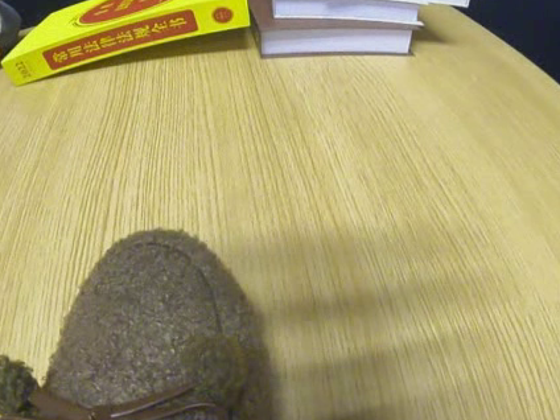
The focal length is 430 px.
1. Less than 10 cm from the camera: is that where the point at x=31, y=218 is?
No.
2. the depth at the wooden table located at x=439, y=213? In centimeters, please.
26.3
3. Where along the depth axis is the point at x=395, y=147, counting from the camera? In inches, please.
12.1
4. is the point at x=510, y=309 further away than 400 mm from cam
No.
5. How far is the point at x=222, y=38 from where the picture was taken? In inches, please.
16.9
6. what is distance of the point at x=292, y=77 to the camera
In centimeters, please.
36.9
